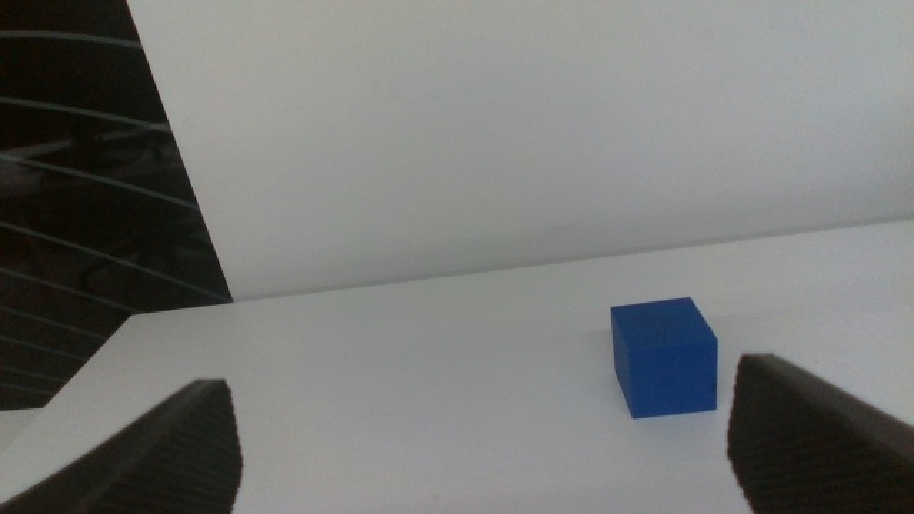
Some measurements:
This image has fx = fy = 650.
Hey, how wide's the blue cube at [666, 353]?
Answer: Somewhere near 0.063 m.
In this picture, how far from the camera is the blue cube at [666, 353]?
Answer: Around 0.368 m.
